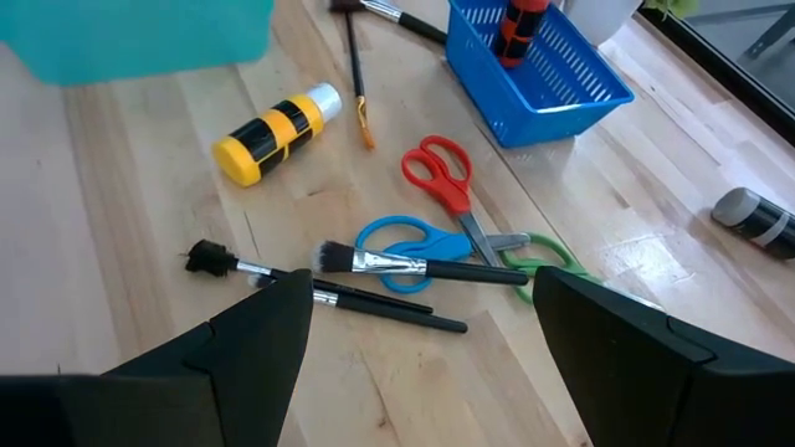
What is the Euclidean distance from the gripper fingertips to the white cap at 324,94? No need to be exact. 235 millimetres
sideways and vertical correction to aim the gripper at the paint bottle at 261,144? No need to be exact. Left 100 millimetres, then up 9 millimetres
How far ahead of the fingertips is the paint bottle at 261,144, measured along the gripper's pointing direction? No need to be exact. 171 millimetres
